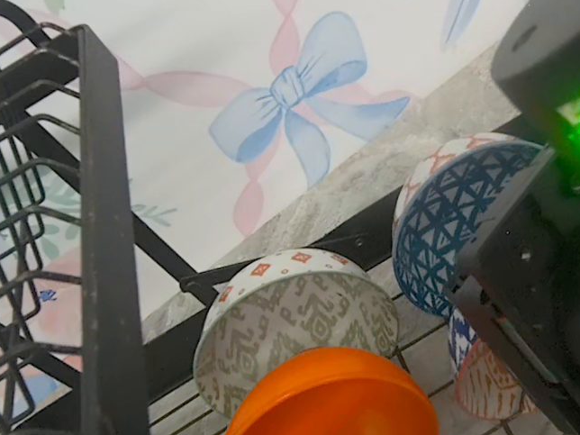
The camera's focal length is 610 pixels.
What's the depth of the point at (340,293) in this frame? No need to be exact.
326 millimetres
Camera-to-point at (524,91) range? No need to be exact.
104 millimetres
When you look at this picture and think about how far things are from the camera, which would you say is nearer, the point at (357,159) or the point at (94,383)?
The point at (94,383)
Measure the point at (340,293) to the point at (201,13), straight line. No need to be exact.
231 millimetres
